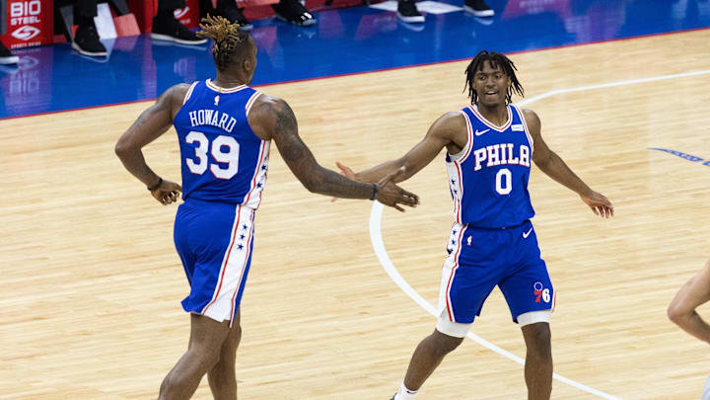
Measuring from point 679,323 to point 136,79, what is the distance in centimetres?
1706

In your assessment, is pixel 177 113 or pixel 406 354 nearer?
pixel 177 113

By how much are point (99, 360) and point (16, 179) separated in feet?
20.9

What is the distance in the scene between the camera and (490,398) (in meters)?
12.0

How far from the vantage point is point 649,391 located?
1189 cm

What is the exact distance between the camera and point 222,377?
10953mm

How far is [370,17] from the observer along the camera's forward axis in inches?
1193

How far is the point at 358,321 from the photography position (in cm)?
1388

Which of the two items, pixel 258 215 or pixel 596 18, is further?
pixel 596 18

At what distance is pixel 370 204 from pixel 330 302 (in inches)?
144

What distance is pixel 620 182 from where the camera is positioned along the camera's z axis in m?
18.1

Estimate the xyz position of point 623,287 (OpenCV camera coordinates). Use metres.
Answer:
(1.65, 0.54, 14.47)

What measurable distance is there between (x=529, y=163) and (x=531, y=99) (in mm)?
11489

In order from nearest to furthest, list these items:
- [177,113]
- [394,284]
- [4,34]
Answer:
[177,113]
[394,284]
[4,34]

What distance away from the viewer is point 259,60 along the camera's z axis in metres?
26.4

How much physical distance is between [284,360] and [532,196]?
5263 millimetres

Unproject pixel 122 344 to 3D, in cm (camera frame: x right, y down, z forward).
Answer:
(-134, 83, 1352)

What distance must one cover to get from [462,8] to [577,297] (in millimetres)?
16734

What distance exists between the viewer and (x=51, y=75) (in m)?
25.7

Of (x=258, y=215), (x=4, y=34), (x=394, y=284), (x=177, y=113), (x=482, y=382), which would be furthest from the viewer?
(x=4, y=34)

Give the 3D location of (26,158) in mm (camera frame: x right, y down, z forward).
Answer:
(-2827, -356, 20203)

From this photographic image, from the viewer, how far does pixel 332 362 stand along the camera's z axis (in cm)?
1285

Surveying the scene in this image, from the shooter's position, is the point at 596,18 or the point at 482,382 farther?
the point at 596,18
